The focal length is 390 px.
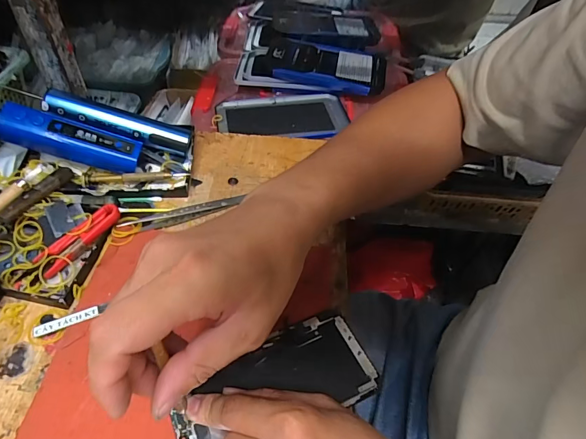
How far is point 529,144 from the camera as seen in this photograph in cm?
32.8

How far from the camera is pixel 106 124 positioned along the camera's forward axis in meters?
0.386

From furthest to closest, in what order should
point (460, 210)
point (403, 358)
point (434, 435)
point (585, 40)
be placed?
1. point (460, 210)
2. point (403, 358)
3. point (434, 435)
4. point (585, 40)

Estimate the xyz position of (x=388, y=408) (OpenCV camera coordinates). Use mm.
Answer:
(101, 205, 430)

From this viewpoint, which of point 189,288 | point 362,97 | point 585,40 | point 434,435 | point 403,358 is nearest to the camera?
point 189,288

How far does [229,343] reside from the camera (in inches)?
7.91

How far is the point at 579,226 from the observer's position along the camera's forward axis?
25.9cm

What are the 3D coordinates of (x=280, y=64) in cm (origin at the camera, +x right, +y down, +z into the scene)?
(-2.0, -21.9, 55.0)

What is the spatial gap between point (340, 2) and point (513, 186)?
774mm

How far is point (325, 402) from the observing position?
0.243 metres

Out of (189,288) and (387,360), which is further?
(387,360)

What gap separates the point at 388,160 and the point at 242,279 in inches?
6.44

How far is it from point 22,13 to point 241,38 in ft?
1.298

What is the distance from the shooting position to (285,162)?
43.6 cm

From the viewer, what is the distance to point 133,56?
0.727 m

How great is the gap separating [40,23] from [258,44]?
0.348 metres

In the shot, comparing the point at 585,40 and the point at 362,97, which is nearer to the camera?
the point at 585,40

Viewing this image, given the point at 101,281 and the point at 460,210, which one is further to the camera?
the point at 460,210

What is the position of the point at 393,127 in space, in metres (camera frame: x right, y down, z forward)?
(0.078, -0.073, 0.314)

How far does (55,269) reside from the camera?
0.314 metres

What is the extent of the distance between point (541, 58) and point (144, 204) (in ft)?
1.129

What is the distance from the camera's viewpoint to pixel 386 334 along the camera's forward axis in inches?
18.83

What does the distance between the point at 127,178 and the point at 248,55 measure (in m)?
0.335
